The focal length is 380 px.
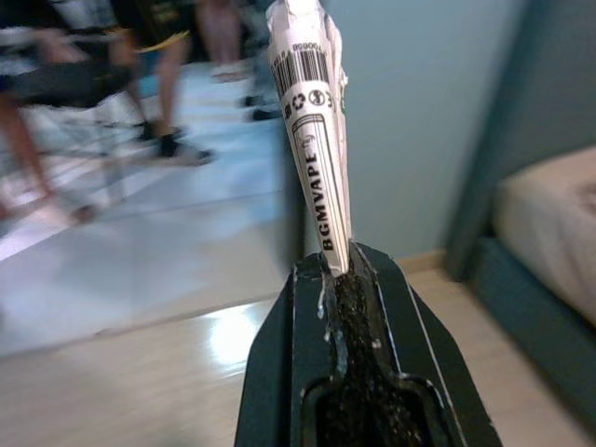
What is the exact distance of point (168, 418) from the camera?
0.84m

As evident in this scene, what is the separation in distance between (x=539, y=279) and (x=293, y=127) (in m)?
0.92

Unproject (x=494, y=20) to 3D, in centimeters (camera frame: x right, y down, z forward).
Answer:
(42.0, -43.6, 80.6)

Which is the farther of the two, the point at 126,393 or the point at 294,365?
the point at 126,393

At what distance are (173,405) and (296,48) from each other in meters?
0.94

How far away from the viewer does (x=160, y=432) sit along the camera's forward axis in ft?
2.68

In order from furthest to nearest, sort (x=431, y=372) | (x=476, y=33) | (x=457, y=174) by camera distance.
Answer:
(x=457, y=174) > (x=476, y=33) > (x=431, y=372)

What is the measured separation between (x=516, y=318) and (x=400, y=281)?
3.249ft

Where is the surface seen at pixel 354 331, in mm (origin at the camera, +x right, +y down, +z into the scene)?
(10, 19, 67)

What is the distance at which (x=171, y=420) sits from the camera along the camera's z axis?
83.4cm

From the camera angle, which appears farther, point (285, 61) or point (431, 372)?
point (285, 61)

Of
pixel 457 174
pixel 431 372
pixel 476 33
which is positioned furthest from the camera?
pixel 457 174

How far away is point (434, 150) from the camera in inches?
35.96

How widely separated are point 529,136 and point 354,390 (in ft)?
3.15

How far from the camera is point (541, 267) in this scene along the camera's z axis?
2.623 ft

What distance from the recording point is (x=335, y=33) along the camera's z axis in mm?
93

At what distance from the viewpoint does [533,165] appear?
2.917ft

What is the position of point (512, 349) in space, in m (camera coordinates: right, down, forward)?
(0.534, 0.313, 0.942)

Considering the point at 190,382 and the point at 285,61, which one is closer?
the point at 285,61

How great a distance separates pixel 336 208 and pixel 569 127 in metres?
1.03

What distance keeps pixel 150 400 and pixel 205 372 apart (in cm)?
13.2

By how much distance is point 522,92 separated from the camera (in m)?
0.79

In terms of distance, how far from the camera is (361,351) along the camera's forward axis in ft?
0.21
